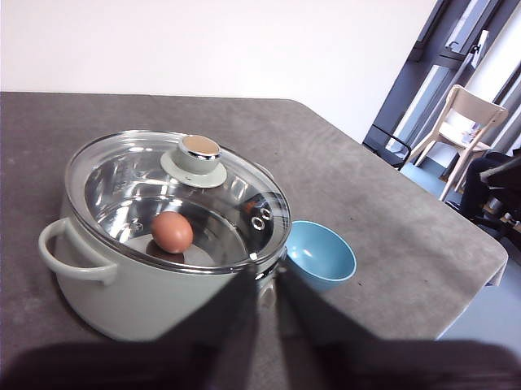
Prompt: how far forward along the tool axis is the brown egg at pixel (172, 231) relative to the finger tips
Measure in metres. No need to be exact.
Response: 0.27 m

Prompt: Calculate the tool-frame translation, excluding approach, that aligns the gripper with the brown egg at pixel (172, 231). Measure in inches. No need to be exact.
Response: 4 in to the left, 5 in down

